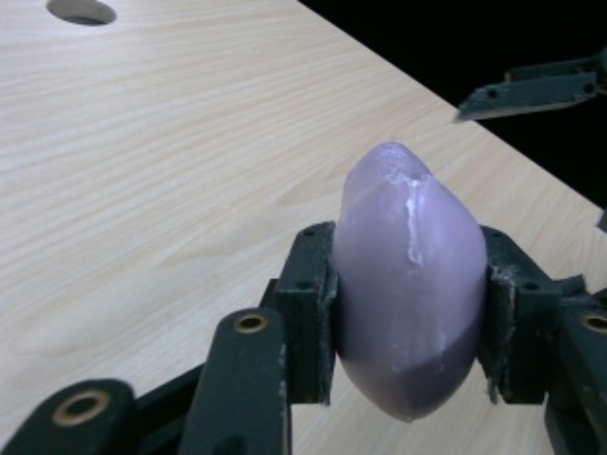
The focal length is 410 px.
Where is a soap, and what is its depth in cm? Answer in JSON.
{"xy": [408, 243], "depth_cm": 7.4}
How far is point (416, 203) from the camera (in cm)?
7.6
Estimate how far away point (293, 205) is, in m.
0.290
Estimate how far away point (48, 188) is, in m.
0.234
